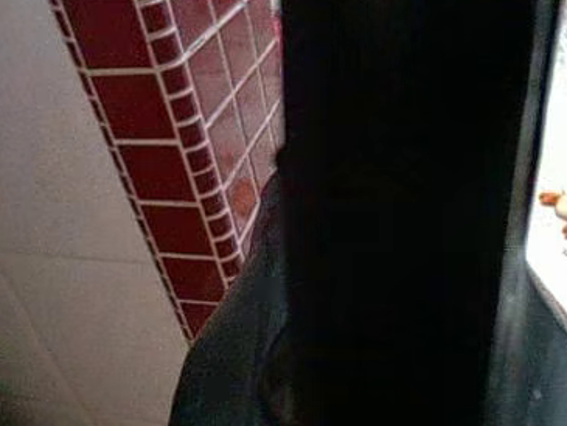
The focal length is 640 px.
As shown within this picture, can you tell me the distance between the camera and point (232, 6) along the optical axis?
44.8 cm

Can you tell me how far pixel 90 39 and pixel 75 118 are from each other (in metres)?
0.070

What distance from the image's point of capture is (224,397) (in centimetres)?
6.9

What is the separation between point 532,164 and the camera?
5.2 cm

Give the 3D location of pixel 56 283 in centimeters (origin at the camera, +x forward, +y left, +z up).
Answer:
(57.5, 19.6, -6.0)

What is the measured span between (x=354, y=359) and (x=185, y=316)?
0.483 m

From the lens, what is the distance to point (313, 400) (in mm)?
61

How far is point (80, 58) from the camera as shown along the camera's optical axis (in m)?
0.393

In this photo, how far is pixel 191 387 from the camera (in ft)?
0.236

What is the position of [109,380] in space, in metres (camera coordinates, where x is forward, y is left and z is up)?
(0.658, 0.172, -0.165)

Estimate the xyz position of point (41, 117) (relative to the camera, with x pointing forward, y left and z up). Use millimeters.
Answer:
(445, 165, 66)

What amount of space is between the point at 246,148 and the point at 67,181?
0.132 meters

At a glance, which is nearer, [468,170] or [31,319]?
[468,170]

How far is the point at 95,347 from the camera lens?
0.625m

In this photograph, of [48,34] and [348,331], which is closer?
[348,331]

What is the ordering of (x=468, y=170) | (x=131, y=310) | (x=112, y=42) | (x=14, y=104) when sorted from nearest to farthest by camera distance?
(x=468, y=170)
(x=112, y=42)
(x=14, y=104)
(x=131, y=310)

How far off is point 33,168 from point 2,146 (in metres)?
0.027

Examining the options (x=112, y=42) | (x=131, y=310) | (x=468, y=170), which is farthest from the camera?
(x=131, y=310)

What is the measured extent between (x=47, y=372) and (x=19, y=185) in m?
0.269

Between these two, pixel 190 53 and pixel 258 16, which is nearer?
pixel 190 53

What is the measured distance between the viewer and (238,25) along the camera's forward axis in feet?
1.510

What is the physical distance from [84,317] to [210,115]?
0.887 feet

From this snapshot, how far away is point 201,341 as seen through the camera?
0.077 m
